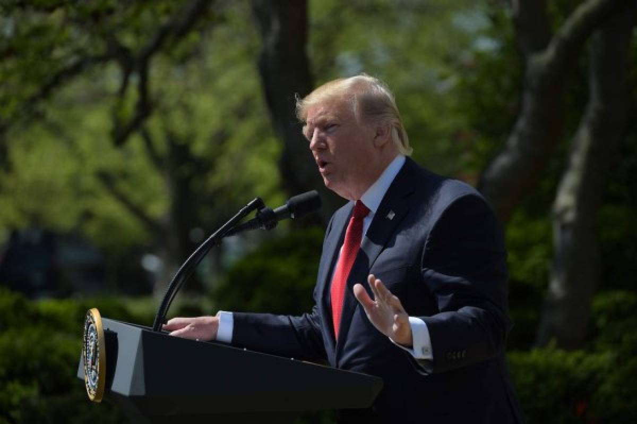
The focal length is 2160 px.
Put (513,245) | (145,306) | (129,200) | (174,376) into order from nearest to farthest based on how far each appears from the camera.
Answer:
1. (174,376)
2. (513,245)
3. (145,306)
4. (129,200)

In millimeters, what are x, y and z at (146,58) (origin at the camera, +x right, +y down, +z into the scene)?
(-1534, -1372, 19266)

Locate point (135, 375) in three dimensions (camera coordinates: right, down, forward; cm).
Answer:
(-48, 43, 562)

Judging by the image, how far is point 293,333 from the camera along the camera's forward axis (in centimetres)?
737

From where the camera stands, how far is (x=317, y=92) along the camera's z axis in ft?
22.6

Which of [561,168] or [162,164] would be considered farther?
[162,164]

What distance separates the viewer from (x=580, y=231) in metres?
17.2

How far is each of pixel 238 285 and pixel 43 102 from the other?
2574 millimetres

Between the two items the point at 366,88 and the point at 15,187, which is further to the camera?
the point at 15,187

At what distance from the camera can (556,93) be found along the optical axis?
15227 millimetres

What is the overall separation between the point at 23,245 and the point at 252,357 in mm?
44414

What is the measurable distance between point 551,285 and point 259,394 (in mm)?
11706

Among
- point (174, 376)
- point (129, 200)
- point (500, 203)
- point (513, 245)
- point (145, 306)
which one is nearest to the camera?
point (174, 376)

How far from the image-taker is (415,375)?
6.35 metres

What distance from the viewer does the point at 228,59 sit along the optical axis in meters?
56.9

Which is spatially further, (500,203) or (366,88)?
(500,203)

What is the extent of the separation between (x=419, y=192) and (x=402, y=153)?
13.6 inches

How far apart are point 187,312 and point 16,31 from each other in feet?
36.0

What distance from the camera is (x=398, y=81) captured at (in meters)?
57.2

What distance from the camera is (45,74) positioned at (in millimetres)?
17609

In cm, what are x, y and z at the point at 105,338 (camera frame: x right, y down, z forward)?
(-60, 35, 606)

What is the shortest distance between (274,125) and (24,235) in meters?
34.5

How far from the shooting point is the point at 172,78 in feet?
185
